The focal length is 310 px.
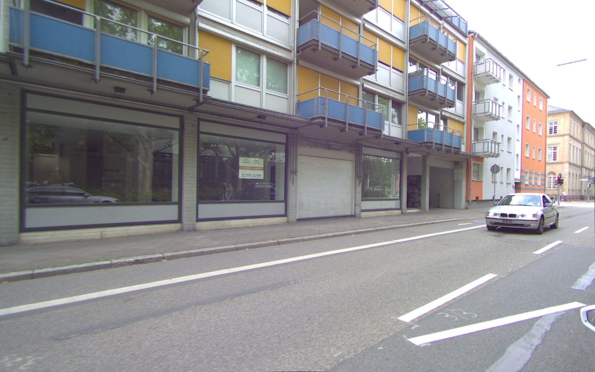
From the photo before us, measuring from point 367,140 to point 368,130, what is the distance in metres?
2.17

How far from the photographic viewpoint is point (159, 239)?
25.2ft

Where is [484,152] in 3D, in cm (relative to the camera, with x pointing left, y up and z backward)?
(-1346, 253, -2218)

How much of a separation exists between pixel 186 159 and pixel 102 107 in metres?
2.42

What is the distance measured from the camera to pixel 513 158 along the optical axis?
3037cm

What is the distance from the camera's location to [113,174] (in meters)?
19.4

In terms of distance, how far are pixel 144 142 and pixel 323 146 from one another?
25.3ft

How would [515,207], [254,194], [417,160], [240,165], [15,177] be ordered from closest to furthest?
[15,177], [240,165], [515,207], [254,194], [417,160]

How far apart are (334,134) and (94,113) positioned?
8.82 meters

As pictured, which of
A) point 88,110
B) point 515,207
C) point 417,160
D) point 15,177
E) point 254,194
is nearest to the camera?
point 15,177

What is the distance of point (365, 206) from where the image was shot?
15091mm

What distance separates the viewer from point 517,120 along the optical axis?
102 feet

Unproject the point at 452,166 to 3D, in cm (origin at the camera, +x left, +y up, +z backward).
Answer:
(-1124, 152, -2241)

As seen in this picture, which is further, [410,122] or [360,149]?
[410,122]

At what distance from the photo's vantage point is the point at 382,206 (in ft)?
52.4

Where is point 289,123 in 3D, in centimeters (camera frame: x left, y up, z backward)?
(38, 233, -1144)

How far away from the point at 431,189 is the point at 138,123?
70.2 feet

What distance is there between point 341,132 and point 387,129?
4.28 metres

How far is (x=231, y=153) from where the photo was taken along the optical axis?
15615mm

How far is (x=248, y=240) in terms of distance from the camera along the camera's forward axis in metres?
8.17

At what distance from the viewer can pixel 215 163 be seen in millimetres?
16362

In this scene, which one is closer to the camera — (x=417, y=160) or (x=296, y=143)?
(x=296, y=143)

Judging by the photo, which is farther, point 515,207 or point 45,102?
point 515,207
